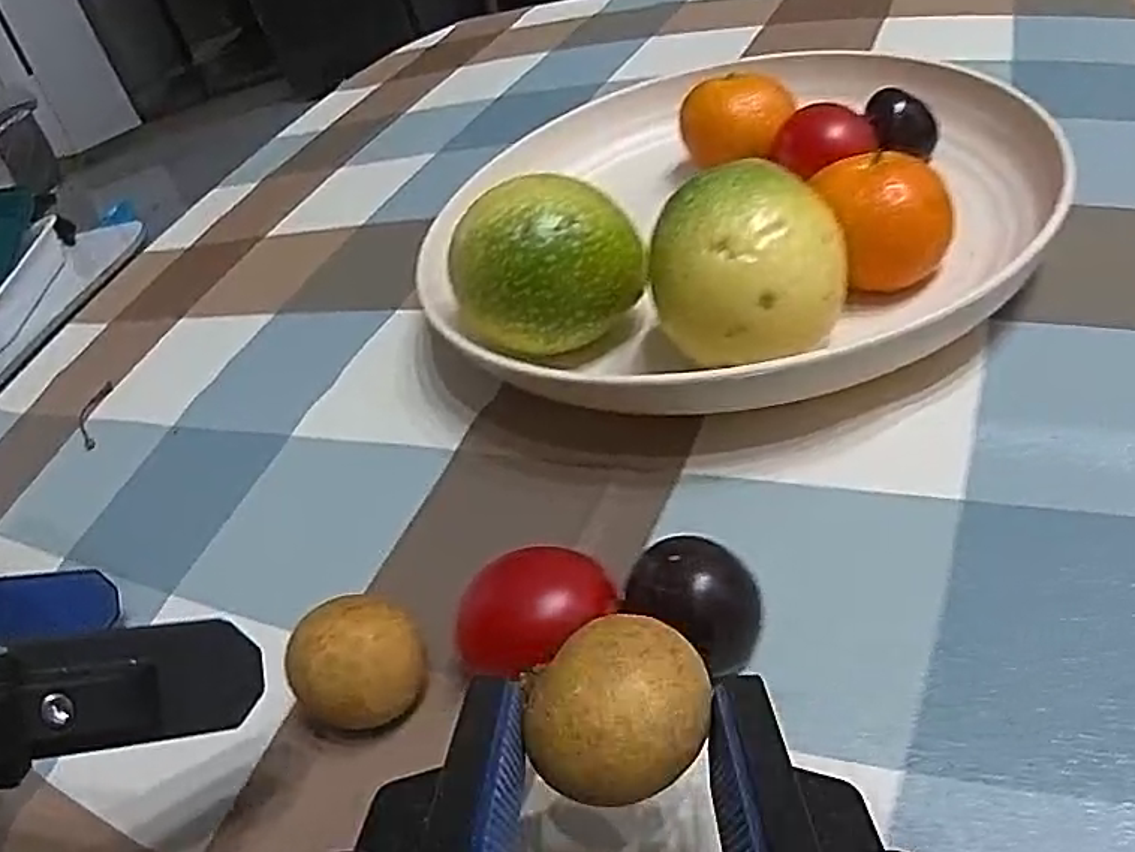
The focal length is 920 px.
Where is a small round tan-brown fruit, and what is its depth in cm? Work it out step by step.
Pixel: (614, 725)
Endpoints: (553, 788), (684, 640)
Size in the image = √((684 - 553)² + (788 - 640)²) = 198 px
True size ≈ 2.7 cm
Distance from the camera = focal length · true size / size in the image = 920 · 2.7 / 198 = 12.5 cm
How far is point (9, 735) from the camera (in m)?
0.11
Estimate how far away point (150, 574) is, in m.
0.25
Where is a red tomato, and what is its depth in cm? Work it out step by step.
Pixel: (532, 596)
Endpoints: (461, 655), (590, 558)
Size in the image = √((590 - 461)² + (655 - 558)²) = 161 px
True size ≈ 3.1 cm
Distance from the camera = focal length · true size / size in the image = 920 · 3.1 / 161 = 17.7 cm
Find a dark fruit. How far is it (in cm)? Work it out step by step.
Pixel: (689, 583)
Endpoints: (640, 554), (758, 640)
Size in the image = √((758 - 640)² + (640 - 554)²) = 146 px
True size ≈ 2.7 cm
Distance from the camera = focal length · true size / size in the image = 920 · 2.7 / 146 = 17.0 cm
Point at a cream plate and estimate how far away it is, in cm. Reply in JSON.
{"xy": [1005, 163], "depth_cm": 25.7}
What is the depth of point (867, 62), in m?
0.30
